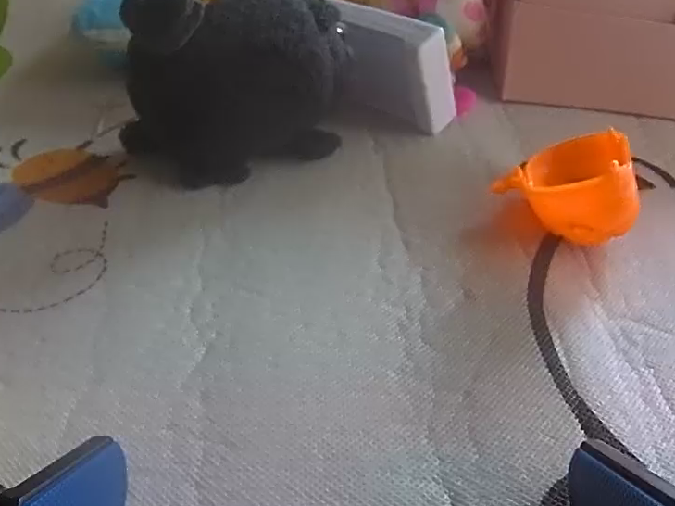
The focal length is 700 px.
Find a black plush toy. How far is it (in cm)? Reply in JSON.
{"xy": [232, 83], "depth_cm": 23.5}
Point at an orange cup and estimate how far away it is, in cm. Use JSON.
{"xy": [575, 190], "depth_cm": 21.8}
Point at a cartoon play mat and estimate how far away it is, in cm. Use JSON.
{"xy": [306, 334], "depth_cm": 19.8}
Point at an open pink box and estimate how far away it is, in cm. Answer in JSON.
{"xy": [668, 56], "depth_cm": 30.1}
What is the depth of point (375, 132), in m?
0.299
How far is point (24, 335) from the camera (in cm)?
19.4
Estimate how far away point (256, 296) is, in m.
0.211
